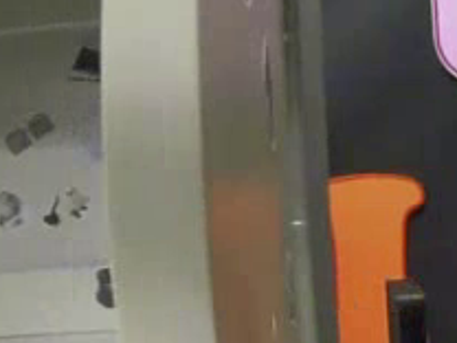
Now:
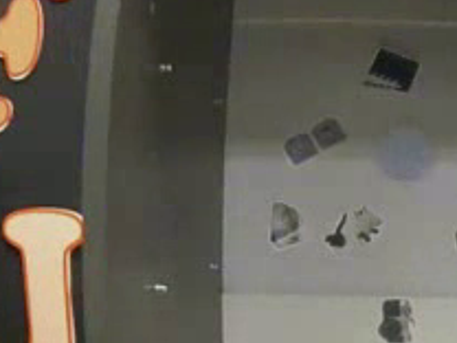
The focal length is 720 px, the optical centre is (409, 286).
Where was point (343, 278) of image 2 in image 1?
[62, 252]
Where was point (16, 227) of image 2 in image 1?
out of view
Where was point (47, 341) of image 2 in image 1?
out of view
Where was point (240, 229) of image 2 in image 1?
out of view
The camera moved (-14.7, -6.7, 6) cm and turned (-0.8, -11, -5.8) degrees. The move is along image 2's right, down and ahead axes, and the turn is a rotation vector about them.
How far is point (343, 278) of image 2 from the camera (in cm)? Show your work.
Same point in image 1: (62, 252)
Lens distortion: too large to triangulate
Depth ≈ 64.6 cm
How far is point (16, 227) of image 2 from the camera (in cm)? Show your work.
Same point in image 1: out of view, so can't triangulate
Depth ≈ 78.9 cm
